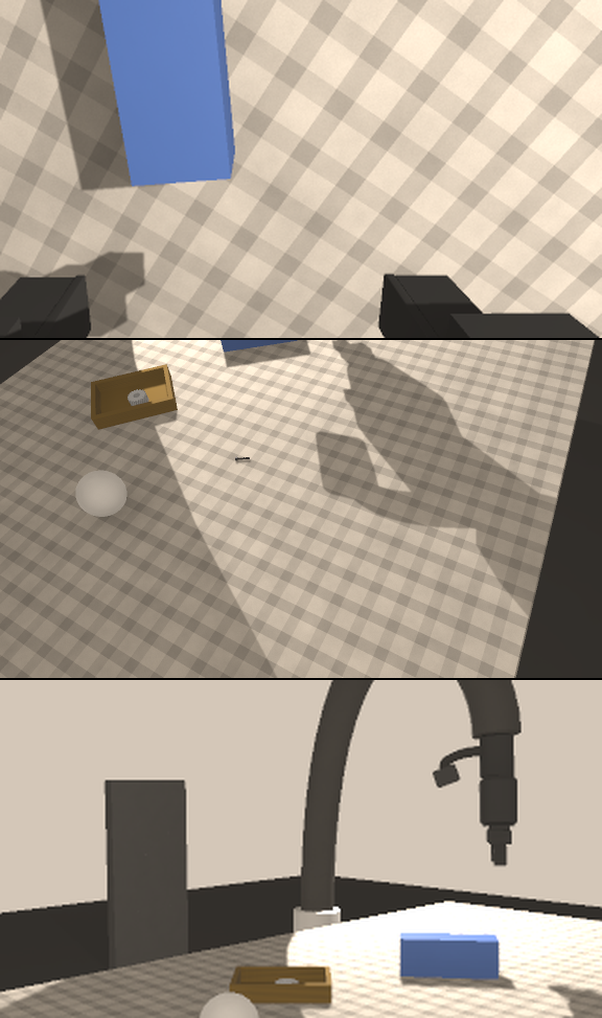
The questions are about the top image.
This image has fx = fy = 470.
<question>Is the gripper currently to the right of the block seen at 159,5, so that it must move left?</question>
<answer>yes</answer>
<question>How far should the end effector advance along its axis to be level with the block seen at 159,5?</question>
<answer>9.5 cm</answer>
